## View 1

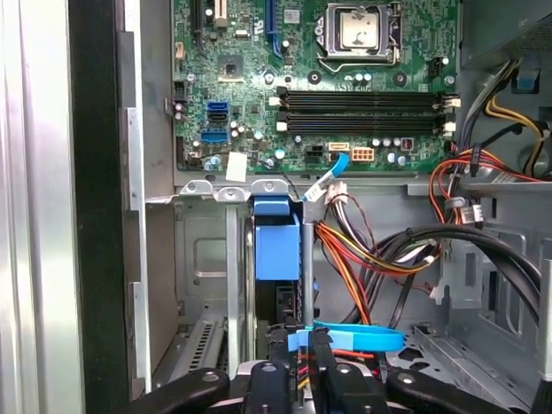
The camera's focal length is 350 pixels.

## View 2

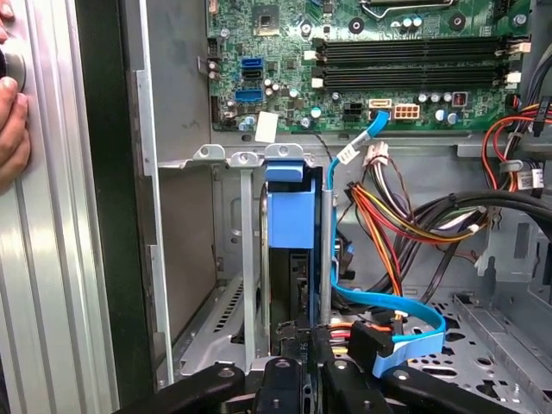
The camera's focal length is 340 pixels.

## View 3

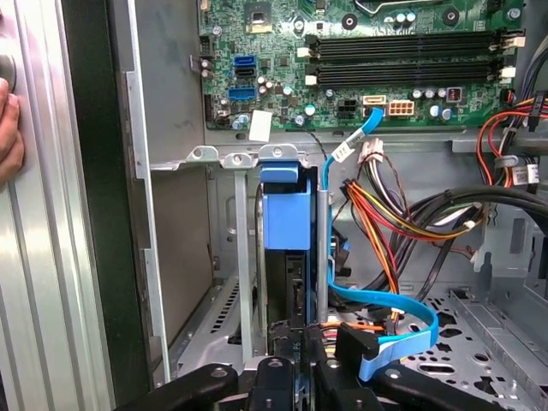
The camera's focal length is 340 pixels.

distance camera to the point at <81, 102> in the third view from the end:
14.6cm
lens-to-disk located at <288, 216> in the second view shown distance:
15.9cm
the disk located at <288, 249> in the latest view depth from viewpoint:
16.3cm
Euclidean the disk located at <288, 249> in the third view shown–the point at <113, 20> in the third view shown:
12.2cm
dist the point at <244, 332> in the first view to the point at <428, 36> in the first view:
29.3cm
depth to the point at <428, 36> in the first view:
30.9cm
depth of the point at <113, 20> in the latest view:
13.4cm
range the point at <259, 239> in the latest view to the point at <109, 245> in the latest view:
6.8cm
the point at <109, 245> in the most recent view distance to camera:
15.1cm
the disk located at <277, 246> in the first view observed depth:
16.9cm
